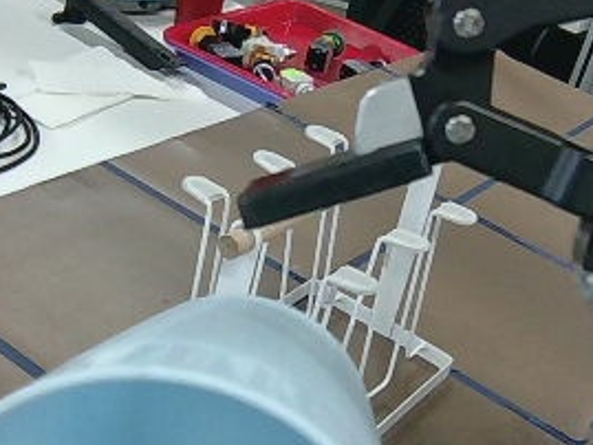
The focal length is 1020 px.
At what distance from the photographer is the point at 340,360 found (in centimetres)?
21.1

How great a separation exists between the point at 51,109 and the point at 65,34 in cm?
21.8

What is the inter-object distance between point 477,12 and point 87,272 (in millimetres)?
624

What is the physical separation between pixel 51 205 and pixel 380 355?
295 millimetres

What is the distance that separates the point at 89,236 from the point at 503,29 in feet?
2.173

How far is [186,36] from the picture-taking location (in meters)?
1.338

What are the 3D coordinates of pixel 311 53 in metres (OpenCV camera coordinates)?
(0.021, -0.228, 1.382)

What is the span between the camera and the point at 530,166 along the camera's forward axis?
0.183 m

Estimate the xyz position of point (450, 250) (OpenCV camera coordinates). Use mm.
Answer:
(140, 25, 920)

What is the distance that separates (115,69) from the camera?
4.182 feet

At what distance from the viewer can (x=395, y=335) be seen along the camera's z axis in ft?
2.546

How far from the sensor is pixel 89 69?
1257 millimetres

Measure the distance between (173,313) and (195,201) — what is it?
0.695 m

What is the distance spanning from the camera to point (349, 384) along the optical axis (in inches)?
7.88

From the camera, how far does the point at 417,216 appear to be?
0.723m

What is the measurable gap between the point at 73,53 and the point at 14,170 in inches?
12.20

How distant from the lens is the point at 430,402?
72.9 cm

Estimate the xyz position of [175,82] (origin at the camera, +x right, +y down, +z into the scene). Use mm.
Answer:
(-150, -174, 1276)
